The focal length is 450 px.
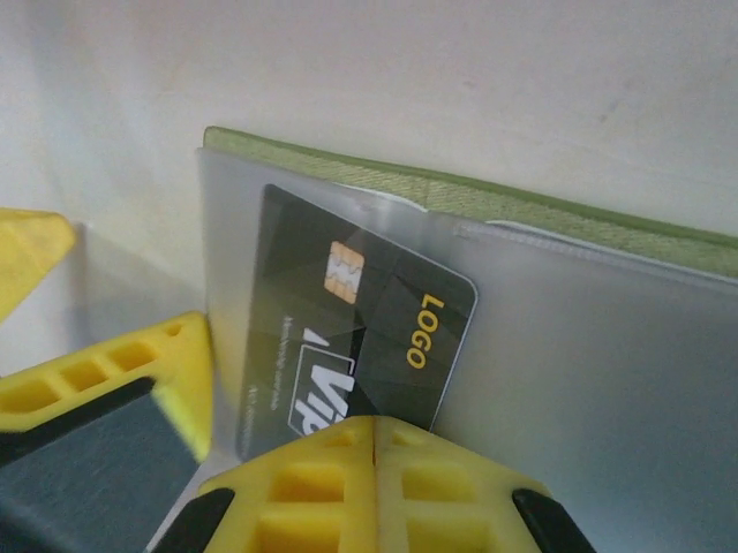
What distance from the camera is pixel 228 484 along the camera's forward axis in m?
0.065

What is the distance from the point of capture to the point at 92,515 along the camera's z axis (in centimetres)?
10.1

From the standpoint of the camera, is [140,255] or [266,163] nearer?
[266,163]

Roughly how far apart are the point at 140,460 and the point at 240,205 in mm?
69

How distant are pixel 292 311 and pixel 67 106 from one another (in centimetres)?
14.1

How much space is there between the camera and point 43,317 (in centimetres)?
25.5

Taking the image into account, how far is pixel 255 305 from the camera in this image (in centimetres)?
12.9

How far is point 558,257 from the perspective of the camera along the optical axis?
7.5 cm

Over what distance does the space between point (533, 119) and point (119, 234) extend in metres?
0.160

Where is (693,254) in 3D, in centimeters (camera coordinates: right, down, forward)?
(4.7, -0.3, 6.5)

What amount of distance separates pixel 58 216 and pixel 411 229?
0.548ft

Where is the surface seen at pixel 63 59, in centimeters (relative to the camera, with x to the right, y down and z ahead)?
(-11.7, -8.4, 17.3)

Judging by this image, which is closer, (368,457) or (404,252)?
(368,457)

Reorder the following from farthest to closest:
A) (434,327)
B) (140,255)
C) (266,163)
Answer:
1. (140,255)
2. (266,163)
3. (434,327)

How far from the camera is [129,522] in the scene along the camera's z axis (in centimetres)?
11.1

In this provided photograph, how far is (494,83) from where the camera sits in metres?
0.078

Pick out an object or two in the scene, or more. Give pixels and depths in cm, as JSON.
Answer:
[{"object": "black credit card", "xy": [369, 317], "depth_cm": 10.2}, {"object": "olive-green card holder", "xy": [483, 202], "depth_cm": 8.2}]

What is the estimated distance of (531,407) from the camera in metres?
0.084
